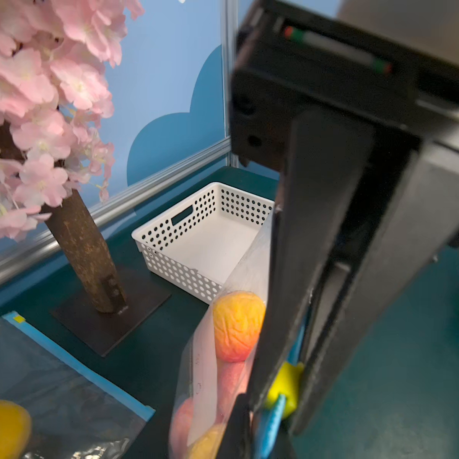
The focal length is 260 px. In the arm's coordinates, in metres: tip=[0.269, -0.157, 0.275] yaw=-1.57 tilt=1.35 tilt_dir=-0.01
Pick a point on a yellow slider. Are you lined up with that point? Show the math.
Yellow slider: at (284, 383)
Going straight down, the gripper lands at: (255, 394)
Offset right in the image ≈ 0.010 m
Offset up in the image ≈ -0.002 m
Image right, in the arm's axes = (cos(yaw), sin(yaw)) = (cos(-1.57), sin(-1.57)) = (0.001, -1.000)
Image up, in the arm's axes = (-sin(yaw), cos(yaw)) = (1.000, 0.001)
Move = offset right · image right + offset up · image up = 0.010 · (0.001, -1.000) + (-0.002) · (1.000, 0.001) = (-0.002, -0.010) m
New position = tip + move = (0.269, -0.157) + (-0.002, -0.010) = (0.267, -0.167) m
Distance to move = √((-0.002)² + (-0.010)²) = 0.010 m
Lined up (within 0.02 m)? 0.010 < 0.02, so yes
